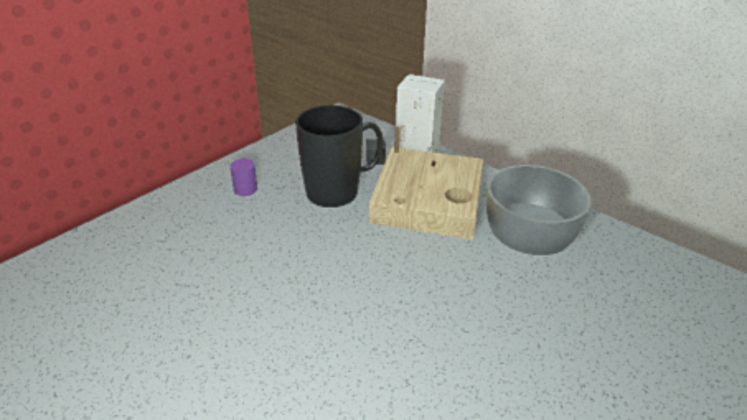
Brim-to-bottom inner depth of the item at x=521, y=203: 58 mm
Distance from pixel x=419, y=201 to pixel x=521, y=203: 163 mm
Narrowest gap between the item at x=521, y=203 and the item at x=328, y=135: 168 mm
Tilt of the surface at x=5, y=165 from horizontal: 90 deg
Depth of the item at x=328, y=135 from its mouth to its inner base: 124 mm
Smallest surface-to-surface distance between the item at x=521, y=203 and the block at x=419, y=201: 10 mm
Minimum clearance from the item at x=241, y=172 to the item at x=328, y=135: 72 mm
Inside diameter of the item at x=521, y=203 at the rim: 124 mm
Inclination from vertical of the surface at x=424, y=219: 1 deg
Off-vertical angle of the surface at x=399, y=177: 90 deg
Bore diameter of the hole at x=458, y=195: 38 mm
